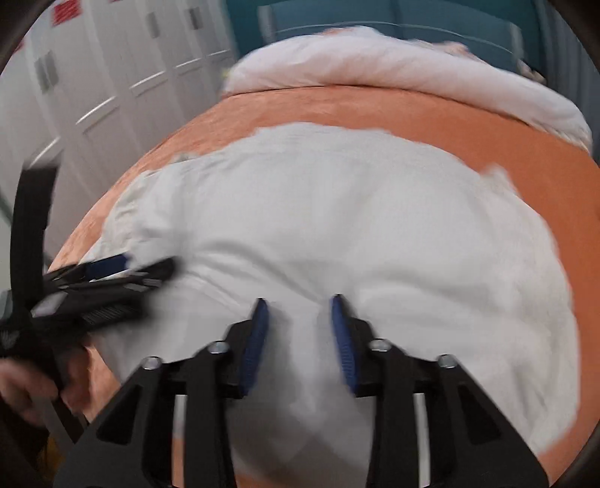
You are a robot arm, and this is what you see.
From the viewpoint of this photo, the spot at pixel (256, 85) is 77 cm away.
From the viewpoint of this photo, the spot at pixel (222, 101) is 88 cm away.
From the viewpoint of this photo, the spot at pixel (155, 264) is 15 cm away.
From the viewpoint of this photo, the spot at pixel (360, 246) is 13 cm away.
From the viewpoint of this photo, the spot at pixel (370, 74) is 58 cm away.
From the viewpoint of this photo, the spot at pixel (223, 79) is 152 cm away.
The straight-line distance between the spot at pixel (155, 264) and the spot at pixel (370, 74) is 81 cm.
